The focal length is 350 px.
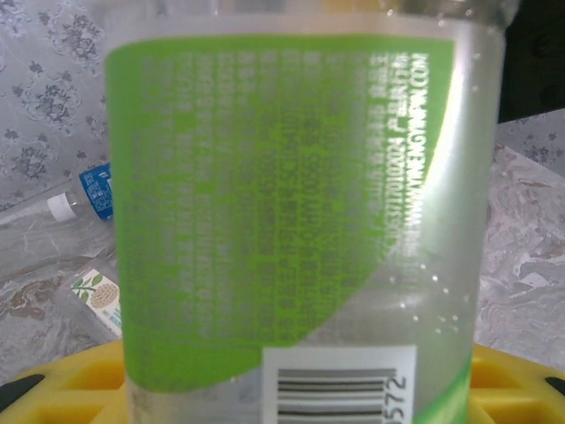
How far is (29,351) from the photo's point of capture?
13.14 inches

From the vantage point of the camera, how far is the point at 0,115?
39.0cm

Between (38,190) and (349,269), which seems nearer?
(349,269)

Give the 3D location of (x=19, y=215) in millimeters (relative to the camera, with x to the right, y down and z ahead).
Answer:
(-336, 4, 431)

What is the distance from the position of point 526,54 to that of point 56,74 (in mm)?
469

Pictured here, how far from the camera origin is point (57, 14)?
370mm

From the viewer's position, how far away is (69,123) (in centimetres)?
44.7

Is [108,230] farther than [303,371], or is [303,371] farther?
[108,230]

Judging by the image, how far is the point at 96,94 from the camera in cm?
44.9

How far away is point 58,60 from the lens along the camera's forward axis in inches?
15.61

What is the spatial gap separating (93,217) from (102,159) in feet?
0.390

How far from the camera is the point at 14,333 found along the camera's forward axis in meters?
0.343

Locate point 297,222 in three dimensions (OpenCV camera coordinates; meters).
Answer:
(0.001, 0.001, 0.049)

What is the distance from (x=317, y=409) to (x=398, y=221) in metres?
0.029

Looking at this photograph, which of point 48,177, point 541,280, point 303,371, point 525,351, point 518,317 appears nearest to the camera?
point 303,371

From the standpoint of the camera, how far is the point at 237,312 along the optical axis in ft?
0.161

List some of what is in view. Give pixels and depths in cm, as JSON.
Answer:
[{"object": "green-labelled bottle", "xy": [291, 203], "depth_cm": 4.8}]

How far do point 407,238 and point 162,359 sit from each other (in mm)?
40
